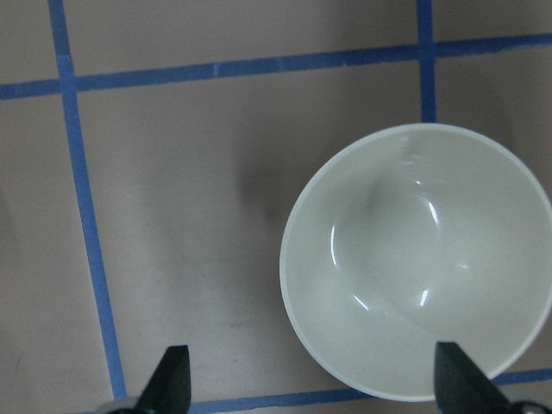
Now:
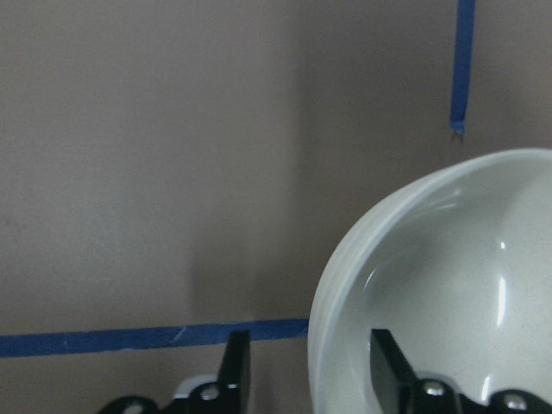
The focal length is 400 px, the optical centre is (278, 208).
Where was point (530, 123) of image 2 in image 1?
out of view
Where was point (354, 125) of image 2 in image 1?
out of view
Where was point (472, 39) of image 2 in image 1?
out of view
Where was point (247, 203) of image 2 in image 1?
out of view
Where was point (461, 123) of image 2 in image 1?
out of view
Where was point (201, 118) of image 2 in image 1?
out of view
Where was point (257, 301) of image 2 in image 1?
out of view
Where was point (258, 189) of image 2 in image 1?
out of view
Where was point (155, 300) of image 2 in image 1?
out of view
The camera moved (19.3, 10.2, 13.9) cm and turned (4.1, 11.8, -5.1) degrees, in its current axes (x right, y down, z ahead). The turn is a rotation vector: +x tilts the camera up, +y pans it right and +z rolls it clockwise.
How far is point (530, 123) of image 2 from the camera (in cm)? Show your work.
In image 1: out of view, so can't triangulate
Depth by eye: about 21.6 cm
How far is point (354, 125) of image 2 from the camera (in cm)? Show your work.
In image 1: out of view, so can't triangulate
Depth by eye: about 19.5 cm
